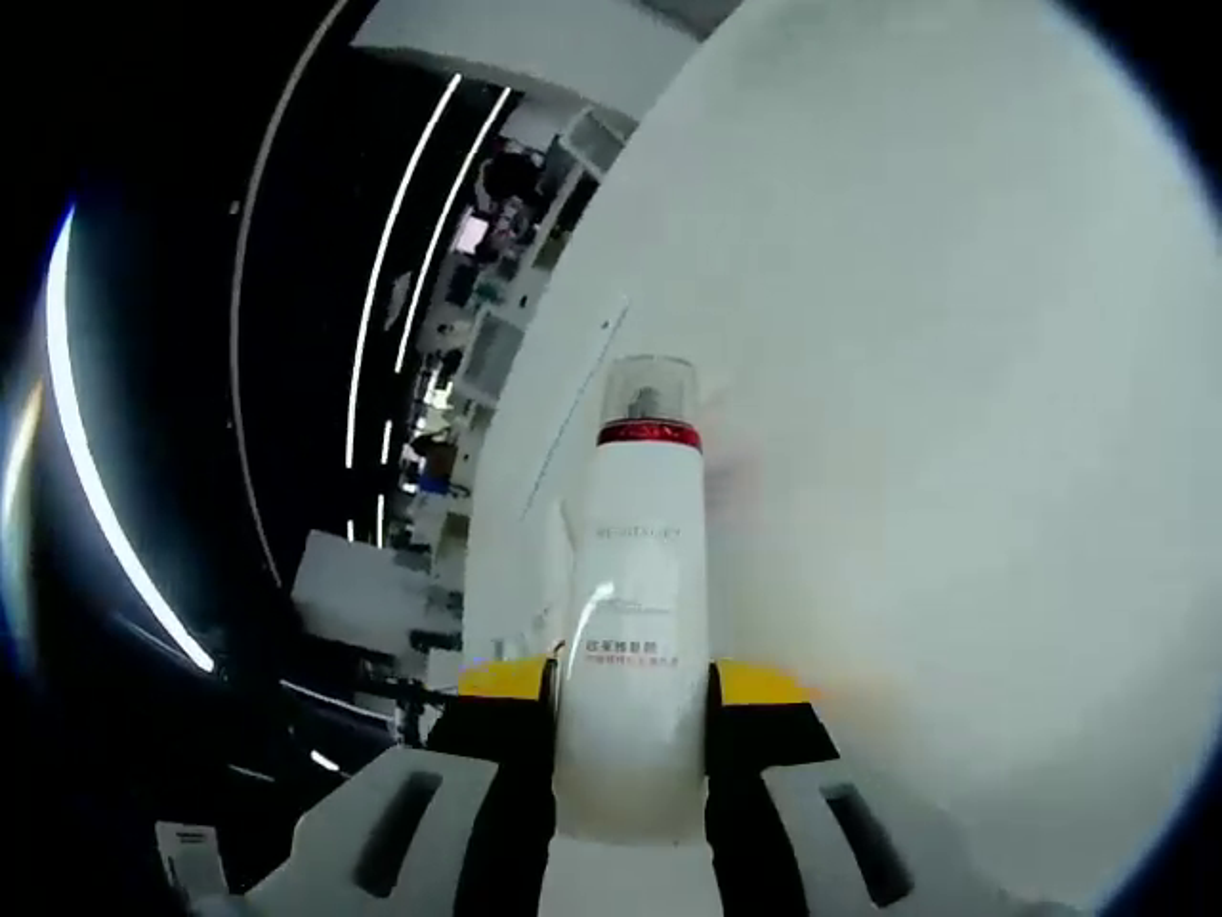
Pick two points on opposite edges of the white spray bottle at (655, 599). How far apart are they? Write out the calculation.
True span ≈ 3.7 cm
Edge pixels: (569, 599), (707, 599)
Apparent span = 707 - 569 = 138 px
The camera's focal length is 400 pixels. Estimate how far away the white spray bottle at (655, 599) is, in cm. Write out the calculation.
Depth = focal length * true span / apparent span = 400 * 3.7 / 138 = 10.7 cm
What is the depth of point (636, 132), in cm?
56.1
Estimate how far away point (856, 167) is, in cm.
12.2
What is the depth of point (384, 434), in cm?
474.9
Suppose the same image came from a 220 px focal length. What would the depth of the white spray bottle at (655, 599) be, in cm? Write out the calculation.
Depth = focal length * true span / apparent span = 220 * 3.7 / 138 = 5.9 cm
